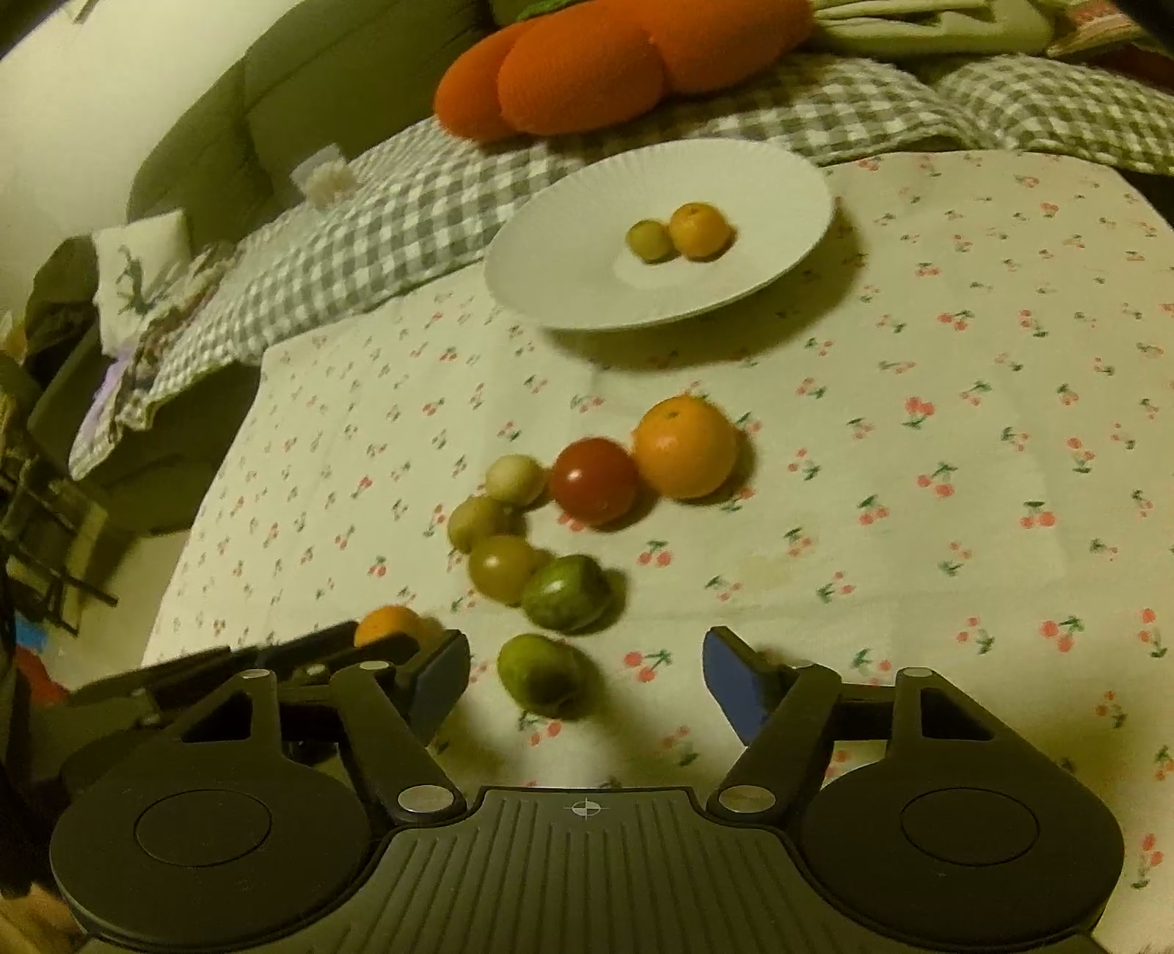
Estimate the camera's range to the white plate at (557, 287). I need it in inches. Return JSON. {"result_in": 11.8}
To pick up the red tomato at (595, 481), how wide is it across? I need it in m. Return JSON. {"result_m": 0.037}
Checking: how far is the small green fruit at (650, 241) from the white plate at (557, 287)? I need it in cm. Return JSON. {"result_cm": 6.3}
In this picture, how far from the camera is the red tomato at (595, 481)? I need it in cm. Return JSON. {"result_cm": 21.2}
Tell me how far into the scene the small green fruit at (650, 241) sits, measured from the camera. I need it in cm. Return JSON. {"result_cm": 29.7}
